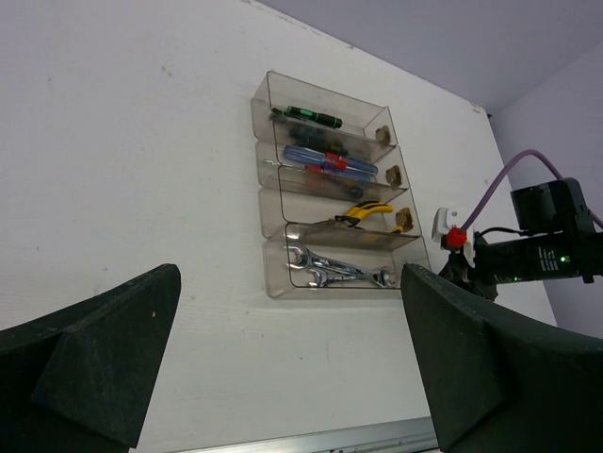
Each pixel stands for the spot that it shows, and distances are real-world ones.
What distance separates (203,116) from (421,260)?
0.367 metres

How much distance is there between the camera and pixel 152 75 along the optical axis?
1.592ft

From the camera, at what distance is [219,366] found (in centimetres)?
38.8

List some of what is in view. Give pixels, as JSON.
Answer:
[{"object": "black-and-green screwdriver", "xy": [306, 116]}]

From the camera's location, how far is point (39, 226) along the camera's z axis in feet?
1.161

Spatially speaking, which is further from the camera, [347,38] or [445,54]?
[445,54]

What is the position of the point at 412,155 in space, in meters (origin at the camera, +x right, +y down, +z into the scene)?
(0.210, -0.148, 0.714)

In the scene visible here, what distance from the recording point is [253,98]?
54.6 centimetres

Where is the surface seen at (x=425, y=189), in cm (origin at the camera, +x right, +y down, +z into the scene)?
(22.9, -8.0, 69.2)

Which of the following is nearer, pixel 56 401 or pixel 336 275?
pixel 56 401

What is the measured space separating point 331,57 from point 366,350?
54.1cm

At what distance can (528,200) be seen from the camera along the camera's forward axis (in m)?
0.440

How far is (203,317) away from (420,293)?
319 mm

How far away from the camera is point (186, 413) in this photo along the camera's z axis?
35.5 centimetres

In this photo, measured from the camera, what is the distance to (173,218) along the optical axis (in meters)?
0.425

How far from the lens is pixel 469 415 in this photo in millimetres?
90

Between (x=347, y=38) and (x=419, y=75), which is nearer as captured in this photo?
(x=347, y=38)

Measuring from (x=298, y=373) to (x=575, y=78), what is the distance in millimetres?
916
